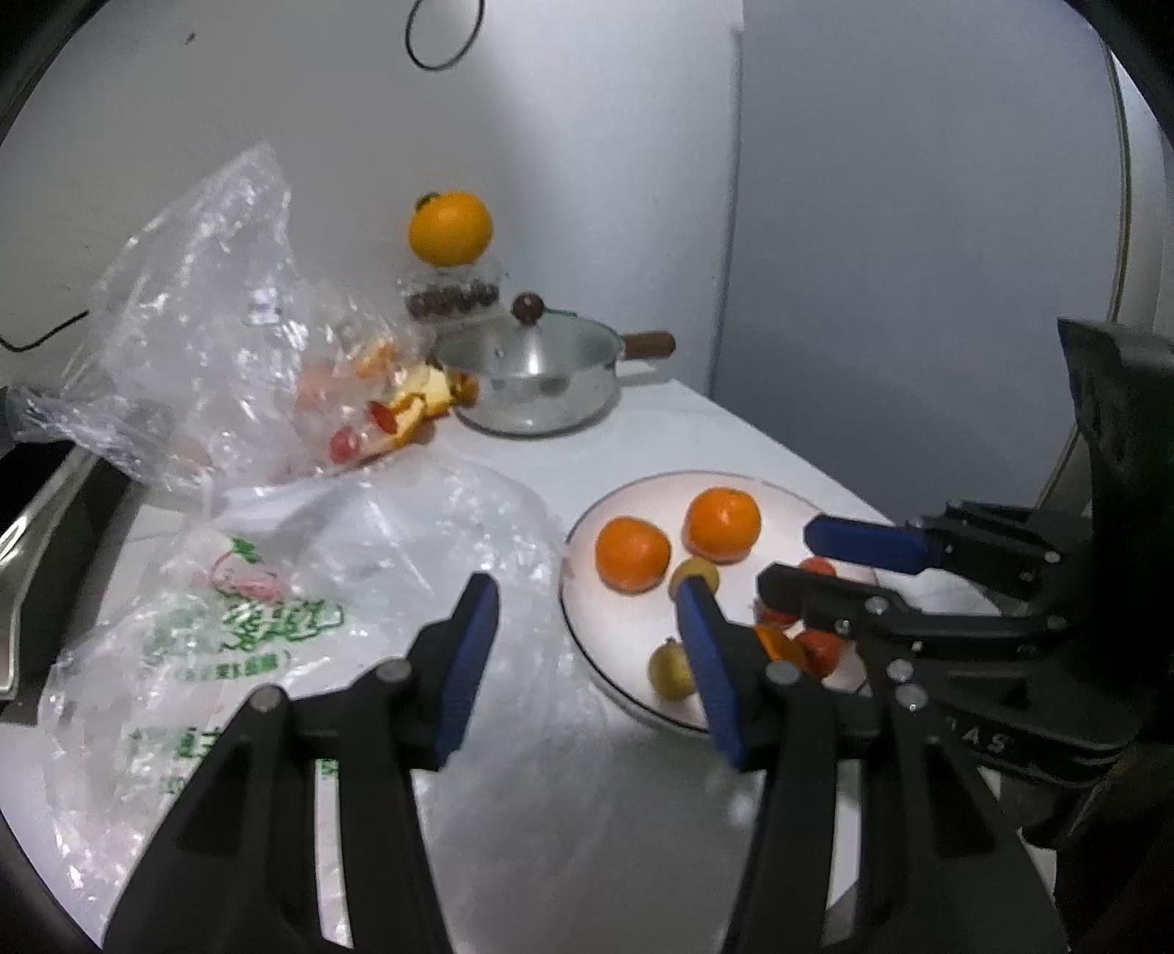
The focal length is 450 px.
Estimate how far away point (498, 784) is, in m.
0.149
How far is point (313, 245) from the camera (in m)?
0.430
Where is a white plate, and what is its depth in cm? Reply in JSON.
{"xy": [617, 630], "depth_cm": 21.0}
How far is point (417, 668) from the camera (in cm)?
7.8
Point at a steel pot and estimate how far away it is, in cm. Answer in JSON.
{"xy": [544, 369], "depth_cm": 34.8}
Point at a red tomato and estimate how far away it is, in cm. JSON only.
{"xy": [821, 647], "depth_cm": 17.3}
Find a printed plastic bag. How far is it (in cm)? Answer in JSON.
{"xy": [218, 372], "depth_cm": 23.2}
